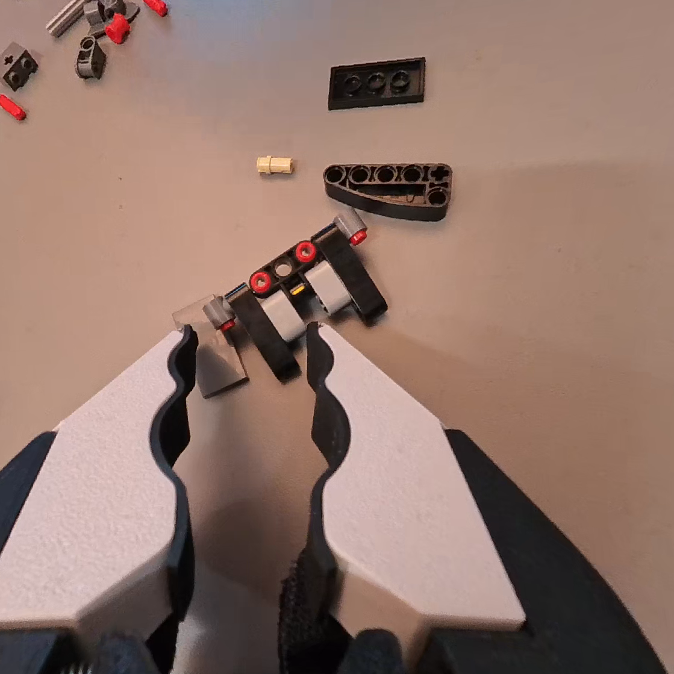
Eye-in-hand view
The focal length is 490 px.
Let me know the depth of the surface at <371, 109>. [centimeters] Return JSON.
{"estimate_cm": 18.2}

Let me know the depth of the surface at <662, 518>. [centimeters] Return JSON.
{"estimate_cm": 13.4}

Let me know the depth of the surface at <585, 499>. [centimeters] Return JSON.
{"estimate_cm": 13.6}

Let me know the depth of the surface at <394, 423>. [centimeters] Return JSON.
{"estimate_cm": 9.7}

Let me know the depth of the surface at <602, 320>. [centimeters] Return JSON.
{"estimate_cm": 15.2}

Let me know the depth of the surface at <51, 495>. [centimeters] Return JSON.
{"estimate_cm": 7.0}

